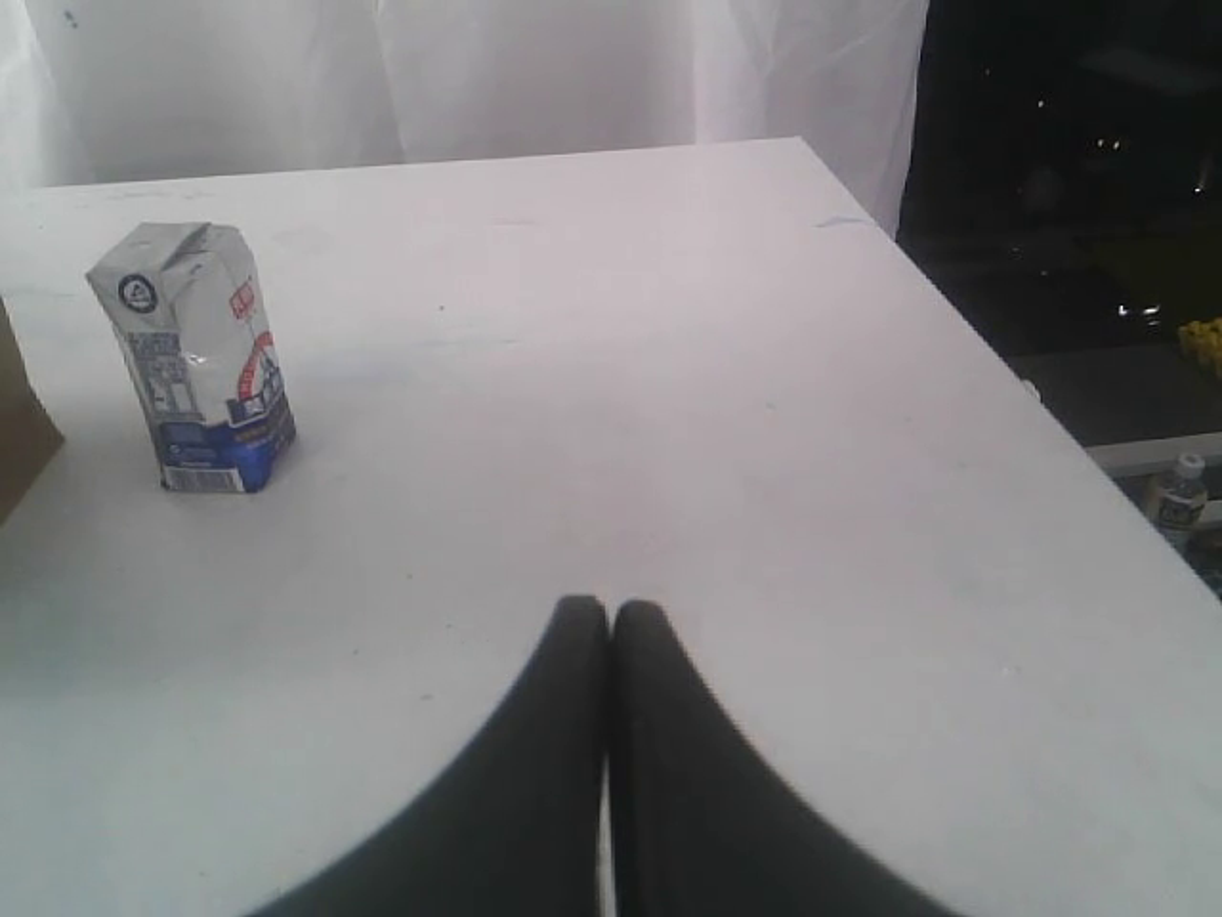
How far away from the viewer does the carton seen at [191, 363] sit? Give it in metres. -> 0.36 m
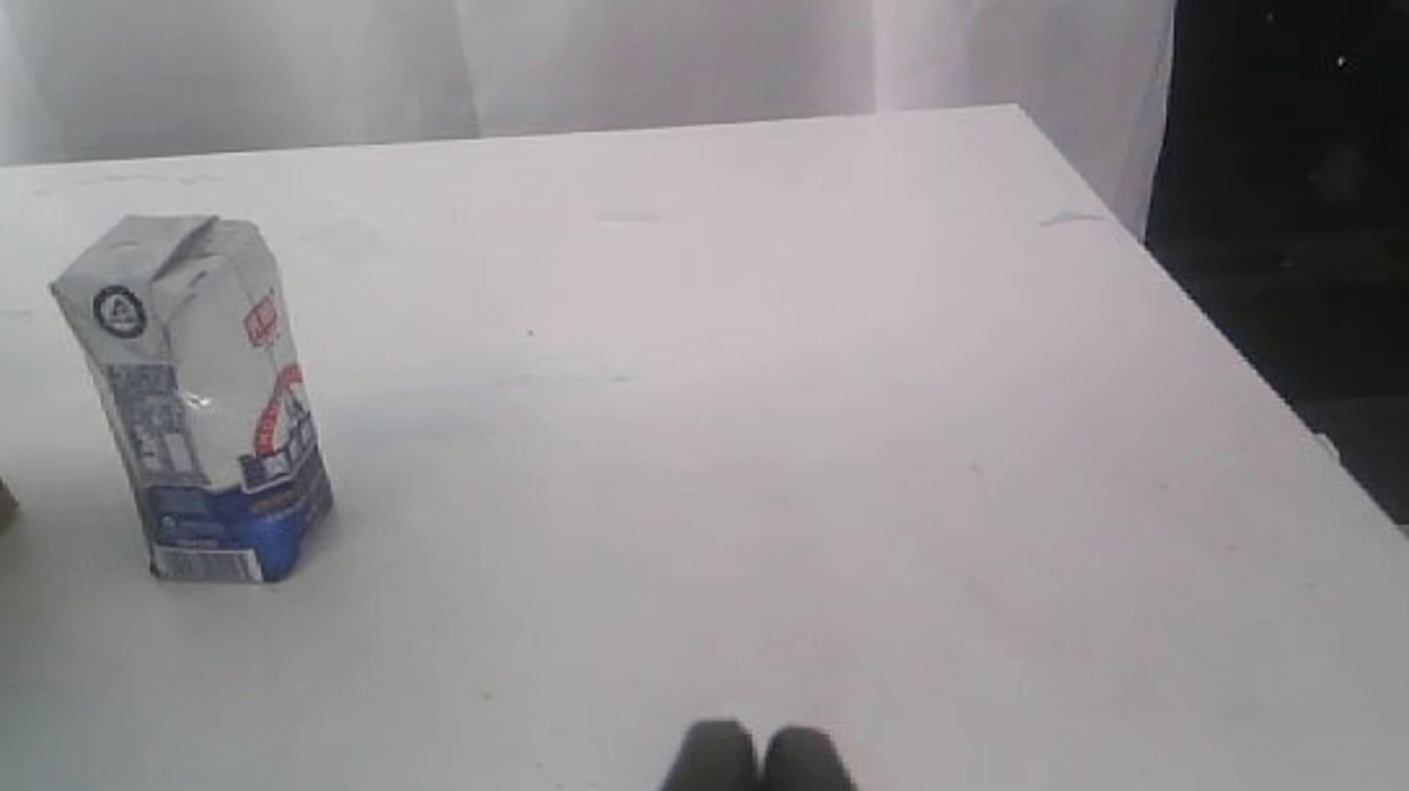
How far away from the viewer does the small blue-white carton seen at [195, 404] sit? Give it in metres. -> 0.36 m
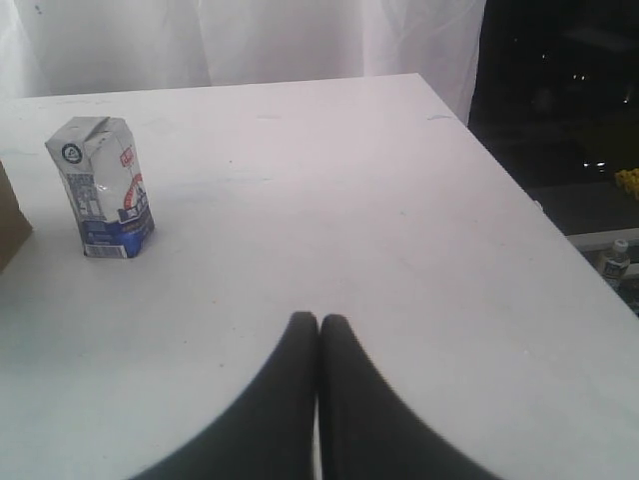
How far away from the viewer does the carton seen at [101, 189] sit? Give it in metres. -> 0.36 m
